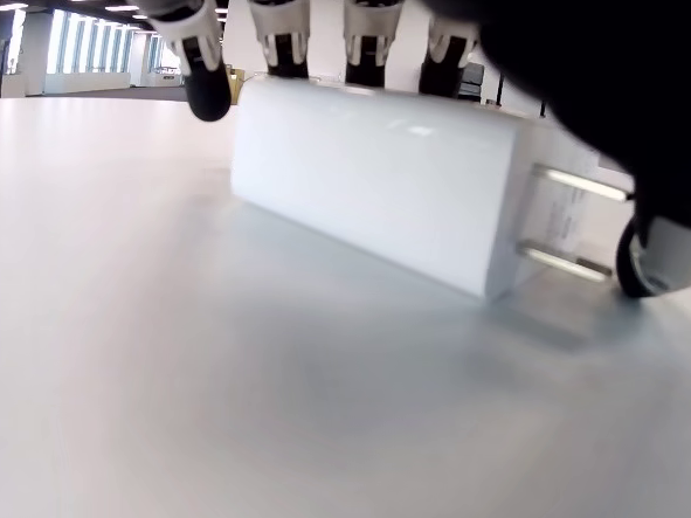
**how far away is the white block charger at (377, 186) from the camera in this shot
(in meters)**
Roughly 0.106 meters.

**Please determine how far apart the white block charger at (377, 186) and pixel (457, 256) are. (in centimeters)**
Roughly 2.4 centimeters.

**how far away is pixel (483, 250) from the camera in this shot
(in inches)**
Roughly 3.6 inches.

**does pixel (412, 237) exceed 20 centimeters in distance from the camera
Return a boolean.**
False

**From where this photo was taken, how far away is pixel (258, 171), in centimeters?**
Roughly 12.9 centimeters.

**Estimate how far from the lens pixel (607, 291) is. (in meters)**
Roughly 0.108 meters.

